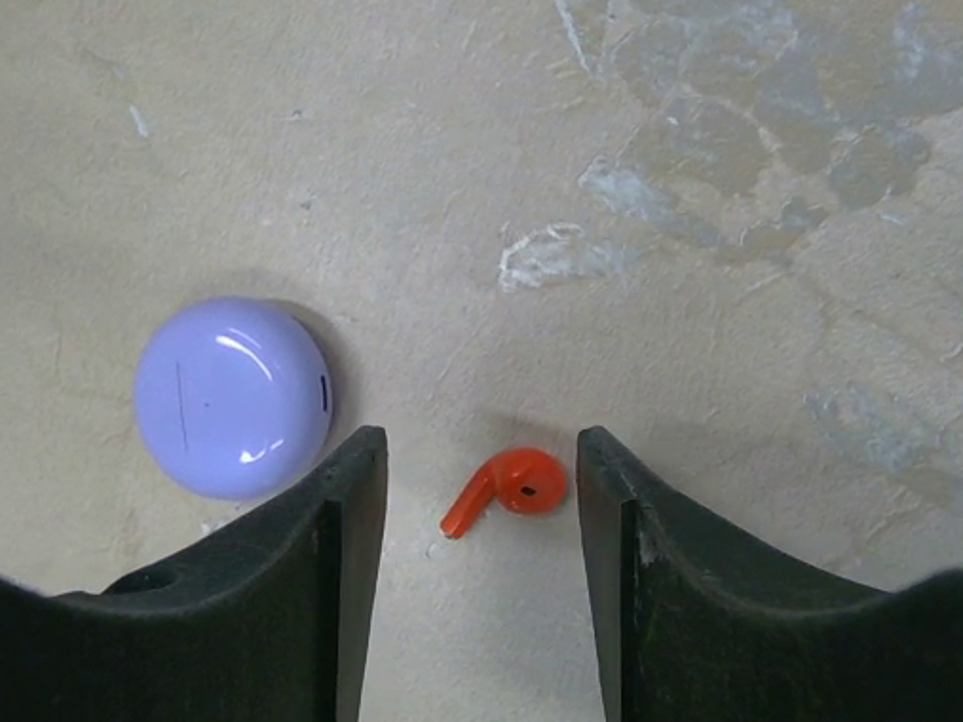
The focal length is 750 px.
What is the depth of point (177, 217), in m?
0.194
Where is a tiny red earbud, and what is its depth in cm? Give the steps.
Position in the image: (523, 477)
Opposite edges: (455, 502), (563, 470)
Apparent span = sqrt((563 - 455)^2 + (502 - 470)^2) = 113 px
Actual span: about 2.7 cm
Depth = focal length * actual span / apparent span = 750 * 2.7 / 113 = 17.9 cm
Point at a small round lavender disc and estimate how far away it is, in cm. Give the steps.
Position in the image: (232, 384)
Opposite edges: (233, 299), (233, 498)
Apparent span = 498 - 299 = 199 px
Actual span: about 4.7 cm
Depth = focal length * actual span / apparent span = 750 * 4.7 / 199 = 17.7 cm
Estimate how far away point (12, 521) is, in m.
0.215
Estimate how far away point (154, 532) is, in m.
0.204
